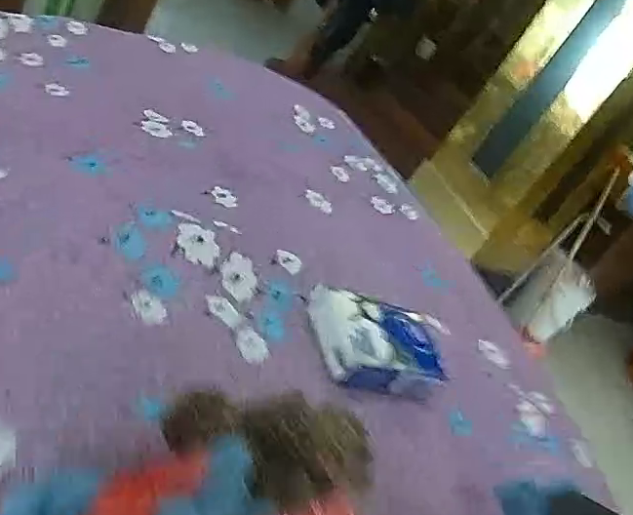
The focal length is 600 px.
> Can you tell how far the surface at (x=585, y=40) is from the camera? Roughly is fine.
approximately 1.8 metres
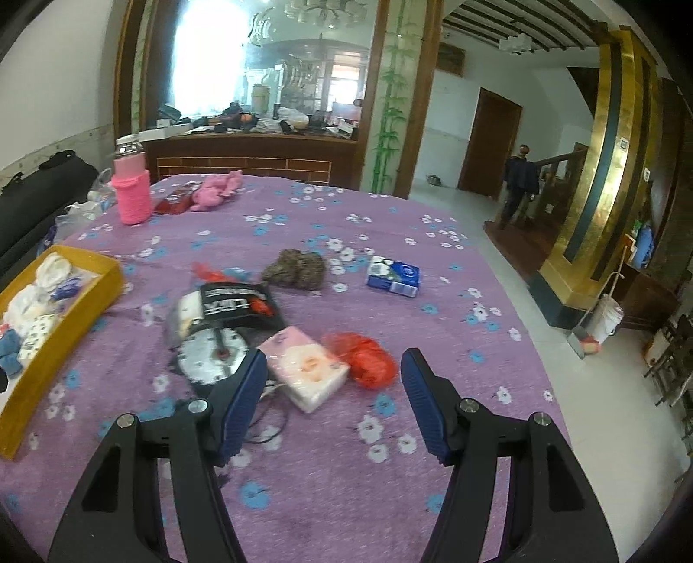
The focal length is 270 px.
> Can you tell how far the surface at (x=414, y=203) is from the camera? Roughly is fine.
approximately 0.7 metres
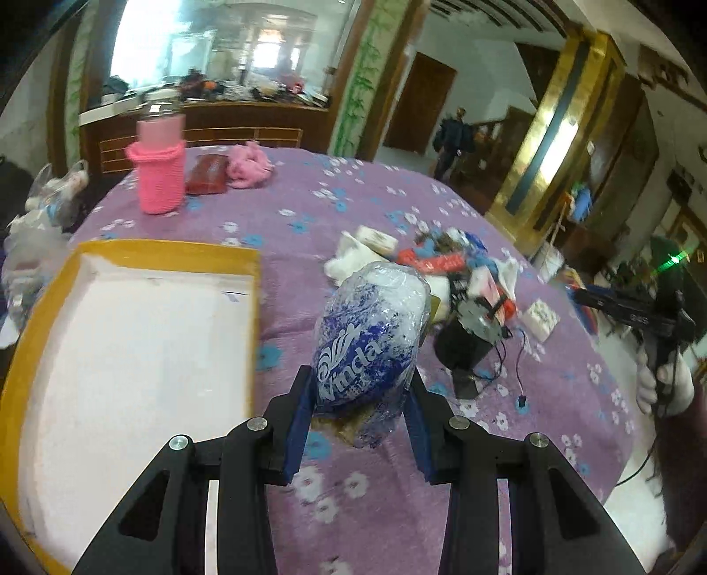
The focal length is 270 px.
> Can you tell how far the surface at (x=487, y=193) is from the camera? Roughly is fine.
approximately 2.7 metres
